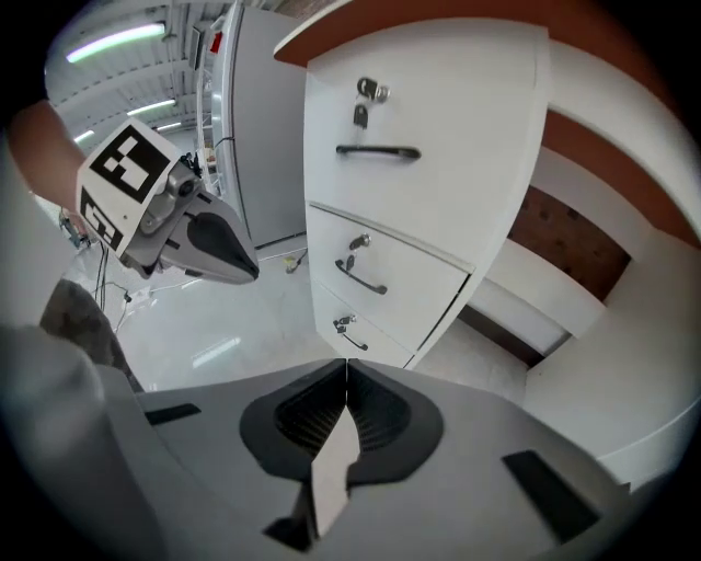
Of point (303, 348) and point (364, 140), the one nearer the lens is point (364, 140).
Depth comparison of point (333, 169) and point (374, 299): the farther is point (374, 299).
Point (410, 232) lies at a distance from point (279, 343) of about 573 mm.
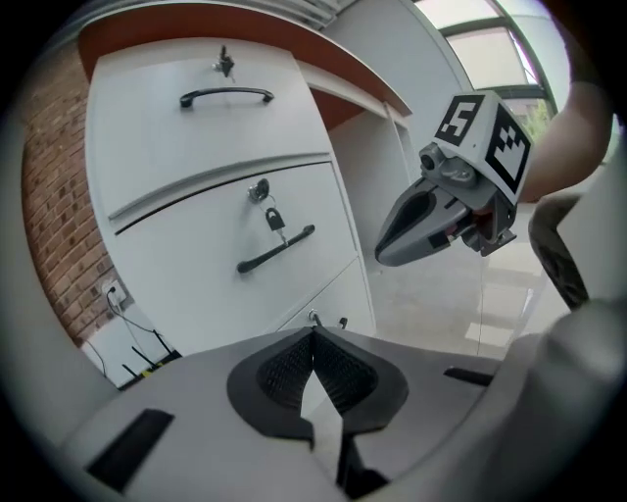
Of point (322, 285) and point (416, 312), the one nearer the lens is point (322, 285).
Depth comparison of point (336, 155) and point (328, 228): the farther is point (336, 155).
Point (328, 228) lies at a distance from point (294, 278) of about 102 mm.
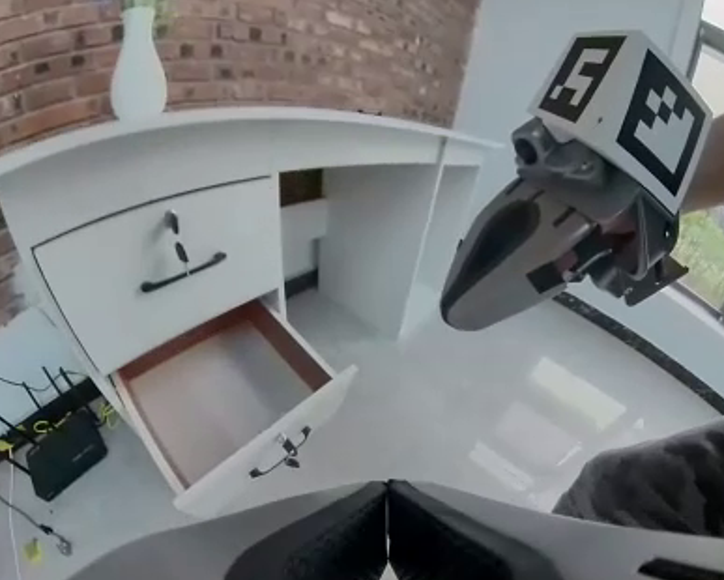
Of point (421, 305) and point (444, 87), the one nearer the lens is point (421, 305).
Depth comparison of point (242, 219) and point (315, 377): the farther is point (315, 377).
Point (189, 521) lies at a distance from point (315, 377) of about 498 mm.
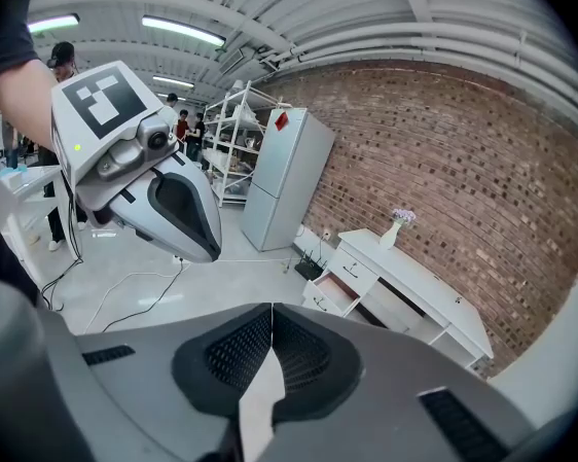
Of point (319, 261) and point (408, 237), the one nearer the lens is point (408, 237).
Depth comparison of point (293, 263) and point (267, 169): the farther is point (293, 263).
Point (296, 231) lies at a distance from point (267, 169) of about 872 mm.
